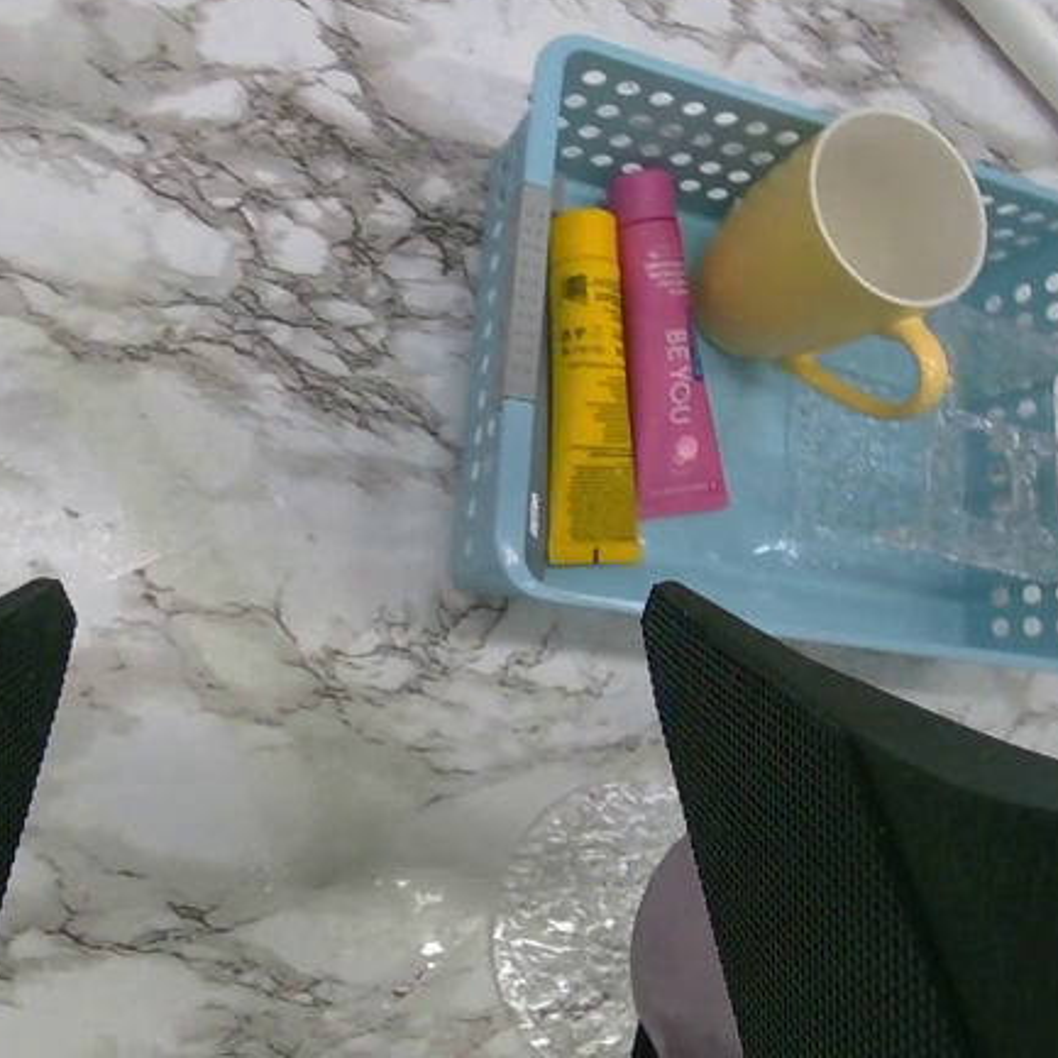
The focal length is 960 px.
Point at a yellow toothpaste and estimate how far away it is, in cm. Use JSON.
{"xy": [594, 526], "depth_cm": 40.0}
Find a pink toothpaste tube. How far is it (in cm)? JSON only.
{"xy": [670, 409], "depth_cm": 41.3}
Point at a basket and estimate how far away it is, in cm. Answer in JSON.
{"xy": [612, 111], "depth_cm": 38.5}
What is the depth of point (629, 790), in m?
0.399
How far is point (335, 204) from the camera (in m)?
0.403
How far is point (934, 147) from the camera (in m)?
0.372
